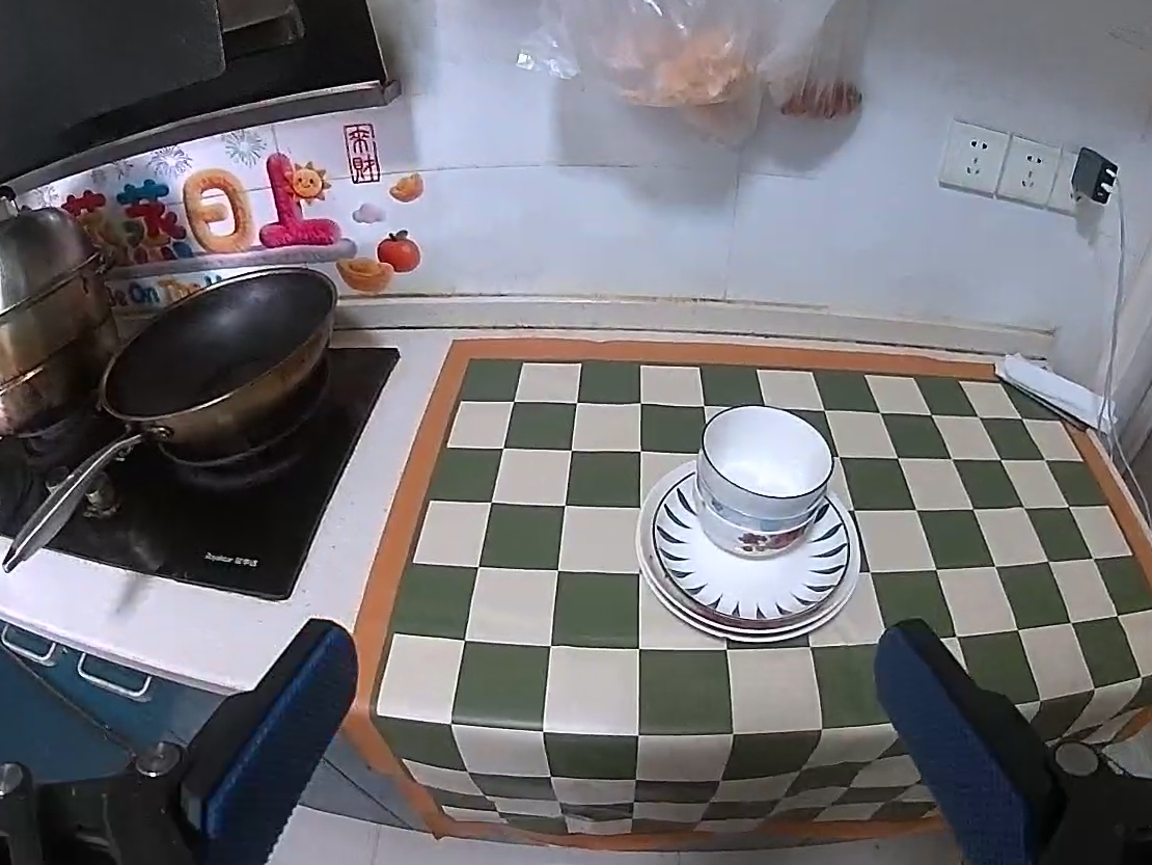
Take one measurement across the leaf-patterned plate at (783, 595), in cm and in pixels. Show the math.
Real size ≈ 19.5 cm
Edges: (638, 532), (854, 587)
Size in pixels = sqrt((854 - 638)^2 + (587 - 532)^2) = 223 px
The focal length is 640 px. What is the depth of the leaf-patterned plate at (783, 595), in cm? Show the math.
Depth = focal length * real size / size in pixels = 640 * 19.5 / 223 = 56.0 cm
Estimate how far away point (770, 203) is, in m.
0.721
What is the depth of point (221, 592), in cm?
52.4
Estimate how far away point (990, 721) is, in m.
0.075
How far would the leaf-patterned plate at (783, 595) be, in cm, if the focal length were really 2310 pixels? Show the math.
Depth = focal length * real size / size in pixels = 2310 * 19.5 / 223 = 202.0 cm
